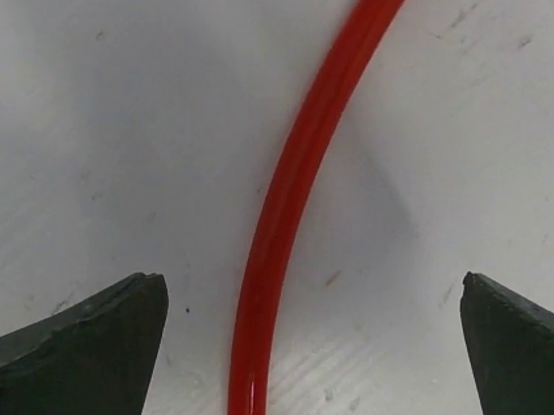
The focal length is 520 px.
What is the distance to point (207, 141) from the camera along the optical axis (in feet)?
0.535

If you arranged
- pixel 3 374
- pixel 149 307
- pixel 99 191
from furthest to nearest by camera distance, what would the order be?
1. pixel 99 191
2. pixel 149 307
3. pixel 3 374

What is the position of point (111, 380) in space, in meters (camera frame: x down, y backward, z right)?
(0.038, -0.113, -0.036)

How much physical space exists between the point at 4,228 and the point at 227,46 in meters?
0.085

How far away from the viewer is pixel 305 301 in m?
0.172

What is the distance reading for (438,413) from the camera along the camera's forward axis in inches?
7.29

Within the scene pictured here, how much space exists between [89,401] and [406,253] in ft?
0.370

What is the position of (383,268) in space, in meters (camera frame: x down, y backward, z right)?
(0.021, -0.176, 0.037)

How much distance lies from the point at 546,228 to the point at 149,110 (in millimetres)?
146

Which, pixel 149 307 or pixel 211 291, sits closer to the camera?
pixel 149 307

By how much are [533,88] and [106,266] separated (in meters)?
0.157

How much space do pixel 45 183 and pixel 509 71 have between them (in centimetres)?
15.6

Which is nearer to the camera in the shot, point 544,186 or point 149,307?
point 149,307

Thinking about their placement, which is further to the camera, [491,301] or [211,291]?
[211,291]

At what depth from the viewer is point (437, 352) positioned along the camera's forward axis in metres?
0.183

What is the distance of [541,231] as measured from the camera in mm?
185

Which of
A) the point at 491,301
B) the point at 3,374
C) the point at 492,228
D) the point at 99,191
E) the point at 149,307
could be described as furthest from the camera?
the point at 492,228

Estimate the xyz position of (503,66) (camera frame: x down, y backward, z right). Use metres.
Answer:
(-0.049, -0.176, 0.079)

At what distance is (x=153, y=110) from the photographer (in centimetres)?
15.9

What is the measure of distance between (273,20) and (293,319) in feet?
0.316

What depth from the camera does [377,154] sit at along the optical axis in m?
0.172

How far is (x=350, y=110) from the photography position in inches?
6.65

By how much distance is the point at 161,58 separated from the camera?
15.8 centimetres
